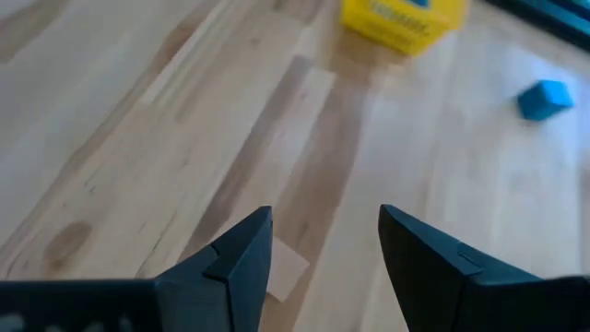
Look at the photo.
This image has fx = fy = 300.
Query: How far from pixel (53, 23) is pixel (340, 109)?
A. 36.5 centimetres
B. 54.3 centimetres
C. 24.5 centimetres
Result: C.
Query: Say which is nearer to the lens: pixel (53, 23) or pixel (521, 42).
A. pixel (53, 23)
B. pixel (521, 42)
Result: A.
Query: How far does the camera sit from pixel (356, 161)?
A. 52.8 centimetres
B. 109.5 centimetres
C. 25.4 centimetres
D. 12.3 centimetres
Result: C.
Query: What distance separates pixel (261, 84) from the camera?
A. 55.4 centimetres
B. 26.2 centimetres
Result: B.
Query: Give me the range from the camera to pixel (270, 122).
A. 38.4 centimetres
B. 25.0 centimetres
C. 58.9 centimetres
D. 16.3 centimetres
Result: B.
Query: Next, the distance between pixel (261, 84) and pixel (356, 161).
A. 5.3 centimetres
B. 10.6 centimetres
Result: B.
